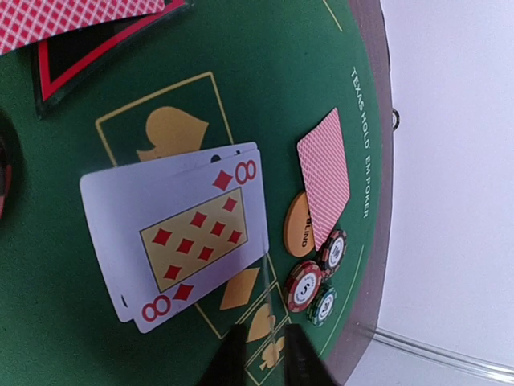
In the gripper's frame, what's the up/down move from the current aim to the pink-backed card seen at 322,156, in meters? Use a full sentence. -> In the gripper's own frame, the pink-backed card seen at 322,156's up/down displacement from the approach line is 0.034 m up.
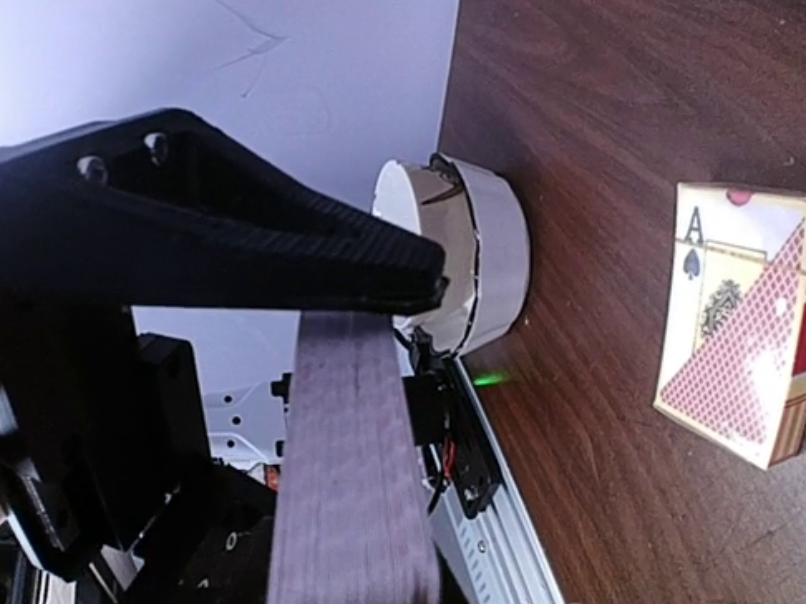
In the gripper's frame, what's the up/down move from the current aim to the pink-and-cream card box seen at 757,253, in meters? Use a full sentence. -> In the gripper's own frame, the pink-and-cream card box seen at 757,253's up/down displacement from the approach line is 0.025 m up.
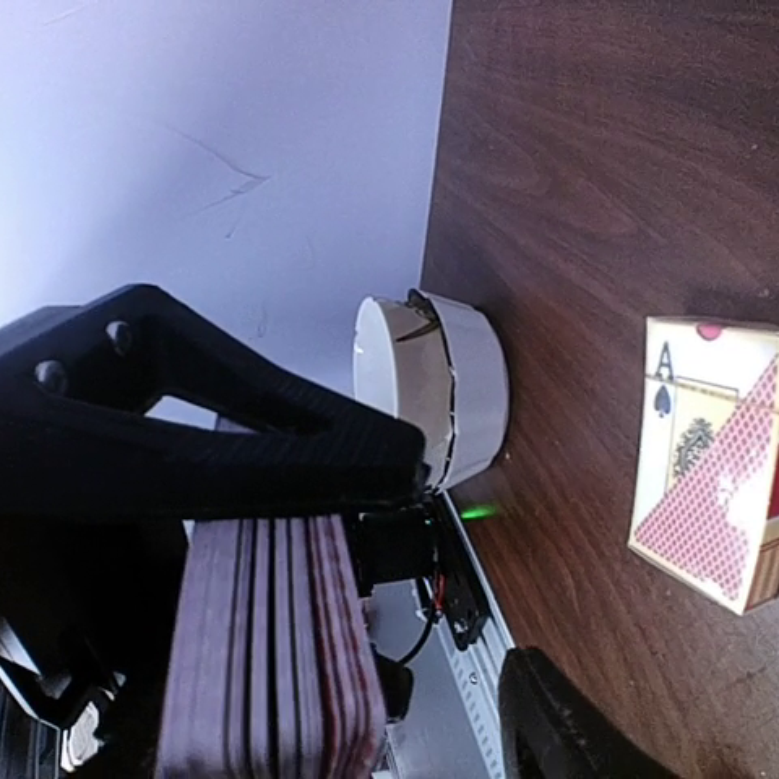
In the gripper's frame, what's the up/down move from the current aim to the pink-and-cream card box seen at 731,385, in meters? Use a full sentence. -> In the gripper's own frame, the pink-and-cream card box seen at 731,385's up/down displacement from the approach line is 0.029 m up.
